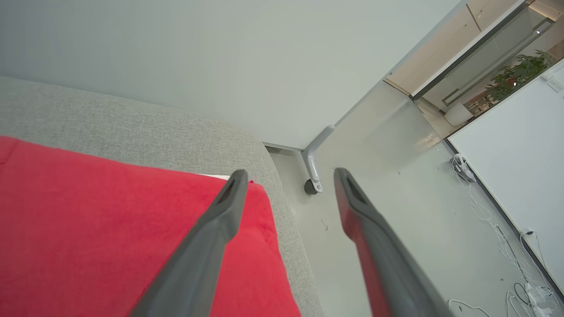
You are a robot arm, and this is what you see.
how much farther is the spot at pixel (365, 11) compared to the spot at pixel (179, 122)
Answer in cm. Digits only.
Answer:
19.0
How far into the scene is the spot at pixel (261, 248), counting from the camera in cm? Digits only.
Answer:
20.8
Is it more than 30 centimetres from the camera to the spot at pixel (177, 205)? (Y/N)
Answer:
N
Which is nearer in depth, the spot at pixel (320, 17) or the spot at pixel (223, 90)?
Answer:
spot at pixel (320, 17)
Is the spot at pixel (53, 126) more distant from the camera than 9 centimetres? (Y/N)
Answer:
Y
In the actual world, the spot at pixel (179, 122) is how far from the spot at pixel (320, 17) in cm? Digits only.
Answer:
37.3
